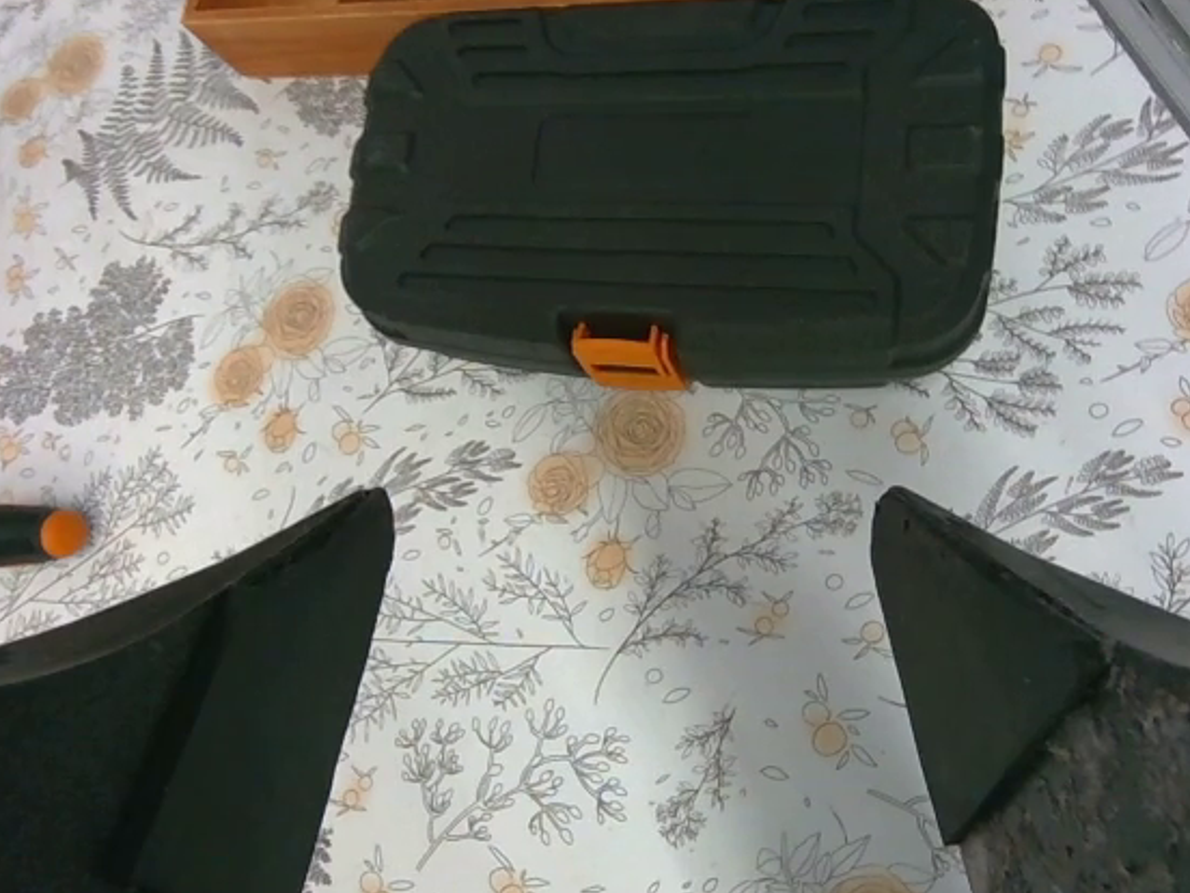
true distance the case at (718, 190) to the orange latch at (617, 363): 2.8 in
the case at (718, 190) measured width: 5.6 in
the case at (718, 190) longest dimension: 9.3 in
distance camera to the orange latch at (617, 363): 12.3 in
